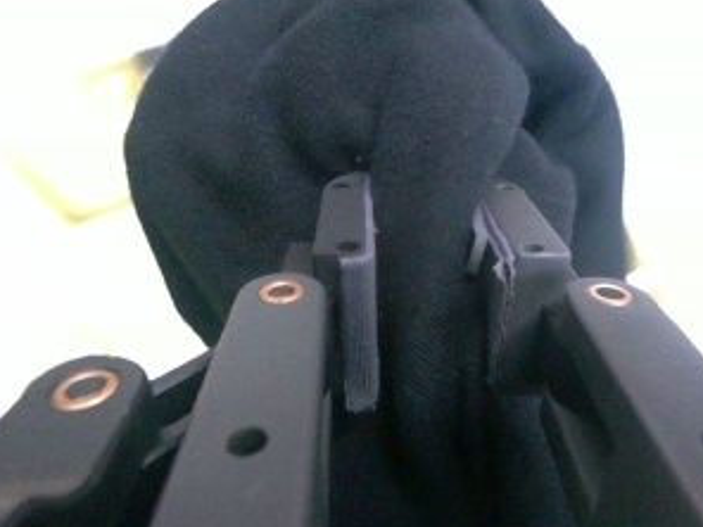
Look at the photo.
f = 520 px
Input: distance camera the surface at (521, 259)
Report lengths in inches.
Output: 3.2 in.
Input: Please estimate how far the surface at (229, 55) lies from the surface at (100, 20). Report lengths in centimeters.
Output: 18.6 cm.
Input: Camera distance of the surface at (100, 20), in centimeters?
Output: 26.9 cm.
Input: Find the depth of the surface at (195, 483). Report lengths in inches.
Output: 2.0 in.
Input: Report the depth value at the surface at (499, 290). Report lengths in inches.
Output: 3.3 in.
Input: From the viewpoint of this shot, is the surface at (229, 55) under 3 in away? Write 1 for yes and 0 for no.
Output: 0
